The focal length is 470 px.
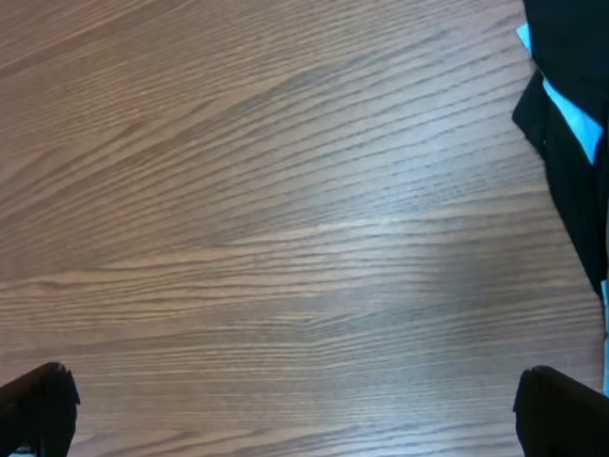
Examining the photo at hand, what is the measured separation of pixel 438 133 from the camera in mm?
338

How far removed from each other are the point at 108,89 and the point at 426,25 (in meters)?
0.280

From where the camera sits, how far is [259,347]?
400 mm

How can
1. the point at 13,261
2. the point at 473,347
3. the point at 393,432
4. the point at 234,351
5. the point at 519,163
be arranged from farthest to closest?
the point at 13,261 > the point at 234,351 > the point at 393,432 > the point at 473,347 > the point at 519,163

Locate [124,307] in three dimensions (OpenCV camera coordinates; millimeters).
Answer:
(-169, 74, 440)

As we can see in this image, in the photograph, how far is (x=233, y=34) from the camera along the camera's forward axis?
37.9 cm

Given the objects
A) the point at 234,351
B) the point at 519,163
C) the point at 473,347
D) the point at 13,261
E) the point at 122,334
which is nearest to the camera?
the point at 519,163

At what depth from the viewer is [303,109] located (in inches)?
14.48

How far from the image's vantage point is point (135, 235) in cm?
42.8

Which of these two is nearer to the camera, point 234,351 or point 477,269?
point 477,269

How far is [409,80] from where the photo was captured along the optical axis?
0.341 m

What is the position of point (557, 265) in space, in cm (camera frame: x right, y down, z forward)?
(17.2, 2.5, 32.4)

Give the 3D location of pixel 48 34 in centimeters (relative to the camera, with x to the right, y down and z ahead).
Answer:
(-24.3, -18.4, 43.5)

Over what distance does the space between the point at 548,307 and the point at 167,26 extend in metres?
0.371

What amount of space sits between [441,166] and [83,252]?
33.5 centimetres

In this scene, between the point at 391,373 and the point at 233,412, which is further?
the point at 233,412

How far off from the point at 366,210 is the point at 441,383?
0.462 feet

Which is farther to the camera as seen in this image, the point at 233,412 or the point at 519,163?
the point at 233,412

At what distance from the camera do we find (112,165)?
0.428m

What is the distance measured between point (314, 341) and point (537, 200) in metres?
0.197

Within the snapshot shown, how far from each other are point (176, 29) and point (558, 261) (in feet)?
1.141

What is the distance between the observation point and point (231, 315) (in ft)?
1.330

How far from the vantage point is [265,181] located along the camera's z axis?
38.3 cm
